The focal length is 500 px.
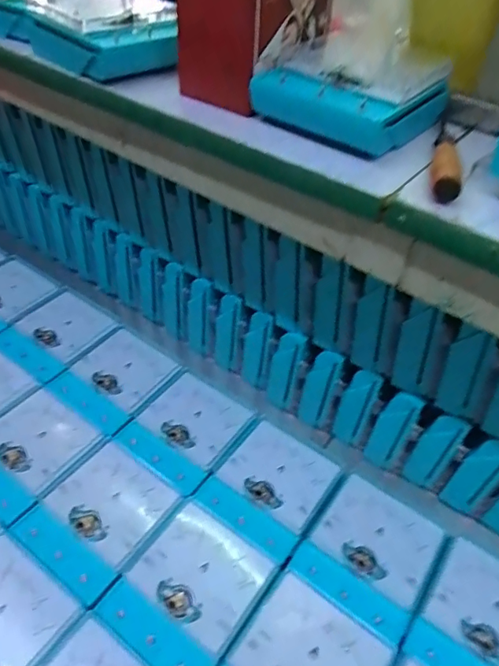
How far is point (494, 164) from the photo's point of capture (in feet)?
0.91

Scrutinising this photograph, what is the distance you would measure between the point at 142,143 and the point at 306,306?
204mm

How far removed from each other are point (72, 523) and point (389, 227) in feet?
1.14

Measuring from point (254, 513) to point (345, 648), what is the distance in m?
0.12

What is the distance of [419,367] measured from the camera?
0.43 metres

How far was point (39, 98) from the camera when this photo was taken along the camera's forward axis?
0.45 m

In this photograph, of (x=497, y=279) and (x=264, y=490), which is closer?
(x=497, y=279)

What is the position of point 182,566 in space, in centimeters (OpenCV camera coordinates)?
(-5.4, 18.8, 40.0)

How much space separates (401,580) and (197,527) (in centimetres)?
17.3

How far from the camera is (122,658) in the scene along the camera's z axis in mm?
354

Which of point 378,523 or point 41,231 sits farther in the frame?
point 41,231

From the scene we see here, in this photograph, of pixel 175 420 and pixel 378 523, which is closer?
pixel 378 523

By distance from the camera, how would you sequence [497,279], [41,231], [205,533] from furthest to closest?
[41,231] > [205,533] > [497,279]

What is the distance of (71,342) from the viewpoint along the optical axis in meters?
0.57

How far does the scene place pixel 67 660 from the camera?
351 millimetres

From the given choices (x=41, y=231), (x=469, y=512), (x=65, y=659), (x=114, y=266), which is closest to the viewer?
(x=65, y=659)

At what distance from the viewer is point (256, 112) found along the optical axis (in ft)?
1.17

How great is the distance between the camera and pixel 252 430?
50.1cm

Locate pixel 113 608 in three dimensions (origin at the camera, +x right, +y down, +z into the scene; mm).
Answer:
(-103, 210, 378)

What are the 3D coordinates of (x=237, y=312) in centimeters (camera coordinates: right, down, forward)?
(-1.3, -2.2, 53.7)

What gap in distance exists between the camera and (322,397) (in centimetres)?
52.5

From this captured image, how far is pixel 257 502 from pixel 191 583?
0.09 metres

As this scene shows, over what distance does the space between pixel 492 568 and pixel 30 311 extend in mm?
551
